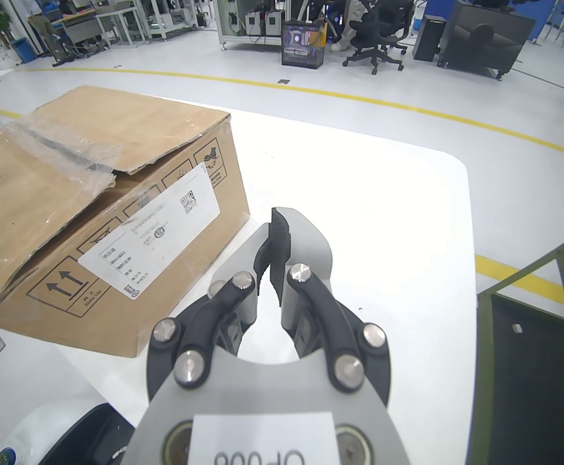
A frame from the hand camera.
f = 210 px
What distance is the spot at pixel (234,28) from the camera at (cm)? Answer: The spot at pixel (234,28) sits 291.7 cm from the camera.
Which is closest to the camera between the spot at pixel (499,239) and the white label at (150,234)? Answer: Out of the spot at pixel (499,239) and the white label at (150,234), closest to the camera is the white label at (150,234).
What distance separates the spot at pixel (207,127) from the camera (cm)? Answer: From the lens, the spot at pixel (207,127) is about 19.6 cm away.
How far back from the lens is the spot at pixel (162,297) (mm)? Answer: The z-distance from the camera to the spot at pixel (162,297) is 232 mm.
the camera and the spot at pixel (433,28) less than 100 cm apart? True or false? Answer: False
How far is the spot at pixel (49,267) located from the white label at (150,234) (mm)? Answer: The distance separating the spot at pixel (49,267) and the white label at (150,234) is roughly 71 mm.
